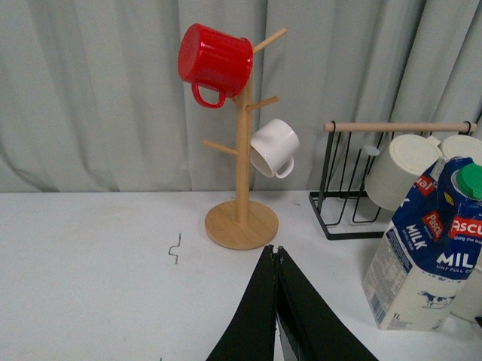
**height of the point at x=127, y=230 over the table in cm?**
0.0

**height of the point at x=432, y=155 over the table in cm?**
16.0

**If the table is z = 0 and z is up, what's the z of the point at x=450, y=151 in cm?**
16.1

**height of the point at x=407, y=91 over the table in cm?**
21.3

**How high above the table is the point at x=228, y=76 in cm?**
26.2

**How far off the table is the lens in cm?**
34.0

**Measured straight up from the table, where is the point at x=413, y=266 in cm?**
11.2

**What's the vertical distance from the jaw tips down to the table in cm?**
26.8

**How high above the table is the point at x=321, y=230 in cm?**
0.0

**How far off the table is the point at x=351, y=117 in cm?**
16.3

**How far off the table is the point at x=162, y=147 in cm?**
10.8

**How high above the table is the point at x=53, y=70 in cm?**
24.4

